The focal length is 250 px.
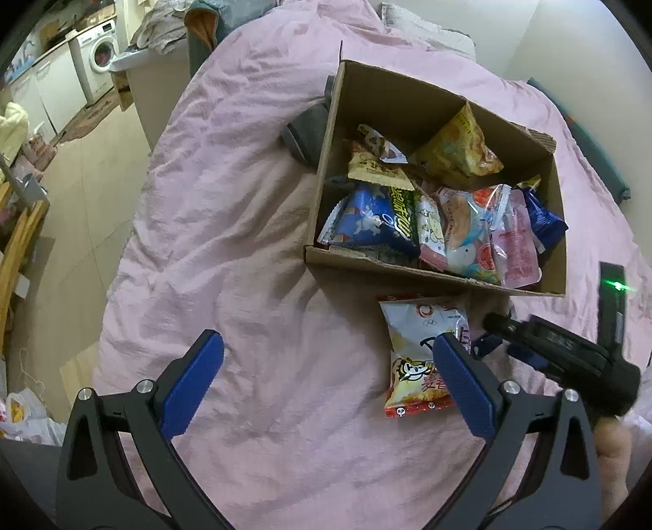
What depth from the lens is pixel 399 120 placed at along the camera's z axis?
9.76 inches

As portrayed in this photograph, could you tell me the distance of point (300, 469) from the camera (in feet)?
0.489

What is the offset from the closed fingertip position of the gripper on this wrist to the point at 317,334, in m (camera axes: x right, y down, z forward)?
(-0.008, 0.027, 0.078)

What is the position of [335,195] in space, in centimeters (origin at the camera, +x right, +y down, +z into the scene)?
(0.8, -6.3, 23.4)

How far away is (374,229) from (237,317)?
0.446 feet

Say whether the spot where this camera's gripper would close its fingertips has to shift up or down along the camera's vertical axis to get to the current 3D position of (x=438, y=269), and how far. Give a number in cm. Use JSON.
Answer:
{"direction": "up", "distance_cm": 2.9}

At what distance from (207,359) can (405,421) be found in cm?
18.0

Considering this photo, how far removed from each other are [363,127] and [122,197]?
1095 mm

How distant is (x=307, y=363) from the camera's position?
19.5 centimetres

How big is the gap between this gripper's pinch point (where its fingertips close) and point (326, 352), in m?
0.083

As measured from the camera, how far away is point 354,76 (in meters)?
0.191

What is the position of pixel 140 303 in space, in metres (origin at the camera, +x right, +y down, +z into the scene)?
(-0.170, 0.038, 0.181)

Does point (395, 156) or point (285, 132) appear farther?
point (285, 132)

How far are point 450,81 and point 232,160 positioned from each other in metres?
0.744

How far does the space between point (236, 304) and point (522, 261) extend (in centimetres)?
30.0

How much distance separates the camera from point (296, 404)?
0.178m

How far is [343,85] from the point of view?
0.672 feet

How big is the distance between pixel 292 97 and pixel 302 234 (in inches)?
10.30

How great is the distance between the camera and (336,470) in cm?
15.3

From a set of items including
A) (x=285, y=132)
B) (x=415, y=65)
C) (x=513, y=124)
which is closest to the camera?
(x=513, y=124)

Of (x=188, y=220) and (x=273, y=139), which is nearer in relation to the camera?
(x=188, y=220)

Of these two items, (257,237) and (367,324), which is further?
(257,237)

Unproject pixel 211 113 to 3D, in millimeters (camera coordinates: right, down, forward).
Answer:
(-167, -214, 289)

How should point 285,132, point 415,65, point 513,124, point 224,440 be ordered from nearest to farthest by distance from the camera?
point 224,440 → point 513,124 → point 285,132 → point 415,65

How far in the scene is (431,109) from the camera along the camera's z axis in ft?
0.704

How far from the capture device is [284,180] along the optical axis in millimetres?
278

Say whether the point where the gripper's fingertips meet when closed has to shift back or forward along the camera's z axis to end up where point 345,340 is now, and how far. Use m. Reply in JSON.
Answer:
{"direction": "forward", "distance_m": 0.080}
